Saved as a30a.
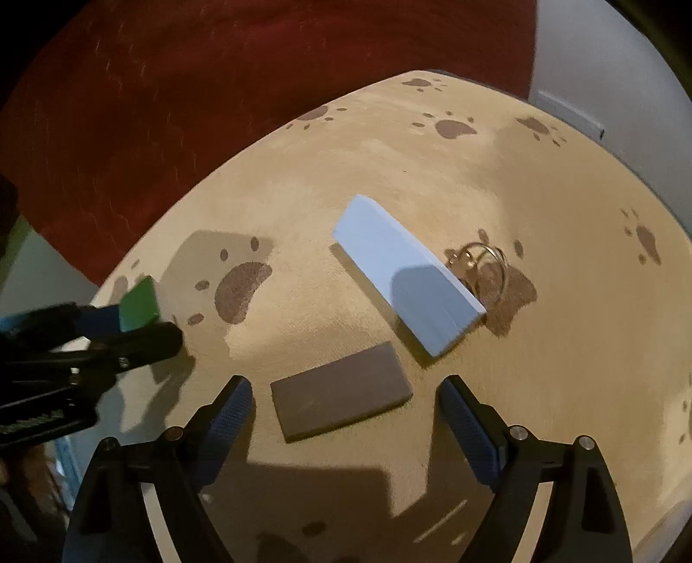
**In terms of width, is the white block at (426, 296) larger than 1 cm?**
yes

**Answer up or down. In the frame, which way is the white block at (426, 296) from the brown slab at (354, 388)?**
up

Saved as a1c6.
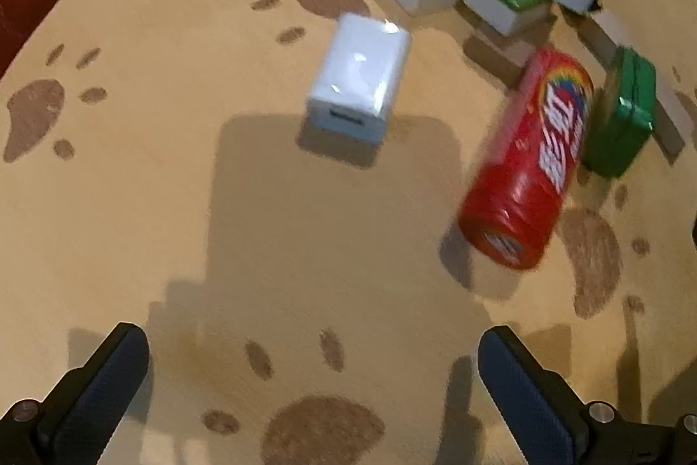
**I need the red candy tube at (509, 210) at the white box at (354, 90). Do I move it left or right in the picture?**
left

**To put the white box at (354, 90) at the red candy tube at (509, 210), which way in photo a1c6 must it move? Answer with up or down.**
down

